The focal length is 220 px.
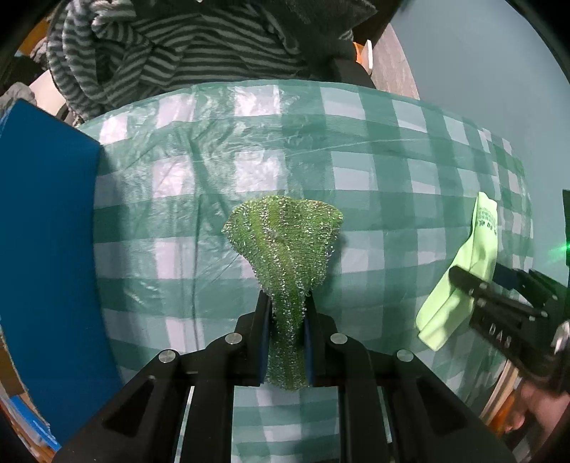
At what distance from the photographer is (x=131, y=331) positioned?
0.457 ft

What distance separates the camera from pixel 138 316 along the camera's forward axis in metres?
0.140

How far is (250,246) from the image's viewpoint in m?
0.098

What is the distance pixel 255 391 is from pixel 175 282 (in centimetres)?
10.9

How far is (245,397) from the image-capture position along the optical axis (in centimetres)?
14.7

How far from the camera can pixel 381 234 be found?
152 millimetres

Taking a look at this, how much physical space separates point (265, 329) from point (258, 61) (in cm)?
36.8

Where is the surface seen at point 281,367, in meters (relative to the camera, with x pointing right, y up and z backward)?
(-0.001, -0.061, -0.092)

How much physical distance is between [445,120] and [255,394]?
1.049ft

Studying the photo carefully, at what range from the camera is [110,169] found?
0.446ft

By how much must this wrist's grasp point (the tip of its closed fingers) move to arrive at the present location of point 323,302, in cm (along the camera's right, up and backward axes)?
(2.8, -1.0, -2.0)

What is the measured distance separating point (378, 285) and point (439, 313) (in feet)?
0.238

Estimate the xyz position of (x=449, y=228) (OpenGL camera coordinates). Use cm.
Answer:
(15.0, 1.1, -15.7)

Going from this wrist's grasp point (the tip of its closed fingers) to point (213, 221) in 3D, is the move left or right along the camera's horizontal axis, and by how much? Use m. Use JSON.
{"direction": "left", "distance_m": 0.047}

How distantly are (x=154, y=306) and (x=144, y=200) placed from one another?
0.268 ft

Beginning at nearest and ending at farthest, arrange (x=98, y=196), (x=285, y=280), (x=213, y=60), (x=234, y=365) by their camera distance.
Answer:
(x=234, y=365)
(x=285, y=280)
(x=98, y=196)
(x=213, y=60)

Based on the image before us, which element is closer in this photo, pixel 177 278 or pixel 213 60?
pixel 177 278

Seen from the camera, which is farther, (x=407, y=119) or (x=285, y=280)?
(x=407, y=119)

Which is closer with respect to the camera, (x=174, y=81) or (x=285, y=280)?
(x=285, y=280)

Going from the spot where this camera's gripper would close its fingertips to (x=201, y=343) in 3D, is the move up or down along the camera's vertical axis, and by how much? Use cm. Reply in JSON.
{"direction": "down", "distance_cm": 4.3}

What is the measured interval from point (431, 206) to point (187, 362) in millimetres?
199

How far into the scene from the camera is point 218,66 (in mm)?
264

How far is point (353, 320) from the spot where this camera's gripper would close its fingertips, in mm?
63

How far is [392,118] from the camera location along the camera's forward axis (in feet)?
0.500

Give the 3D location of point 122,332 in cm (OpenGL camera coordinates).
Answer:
(-14.0, -8.0, -13.9)

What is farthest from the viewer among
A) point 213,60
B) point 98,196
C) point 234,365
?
point 213,60

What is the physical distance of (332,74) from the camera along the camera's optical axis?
239 mm
